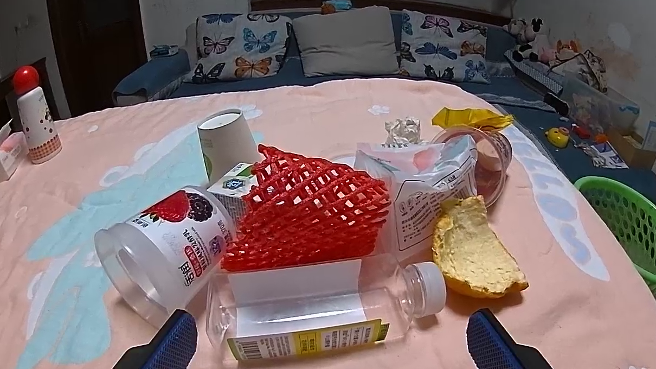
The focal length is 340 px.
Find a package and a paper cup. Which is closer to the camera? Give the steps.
Package: pixel (430, 173), depth: about 25.8 cm
Paper cup: pixel (228, 144), depth: about 34.2 cm
Depths: 25.8 < 34.2
Closer to the camera: package
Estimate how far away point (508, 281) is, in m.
0.24
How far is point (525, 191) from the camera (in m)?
0.38
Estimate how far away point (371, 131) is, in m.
0.49
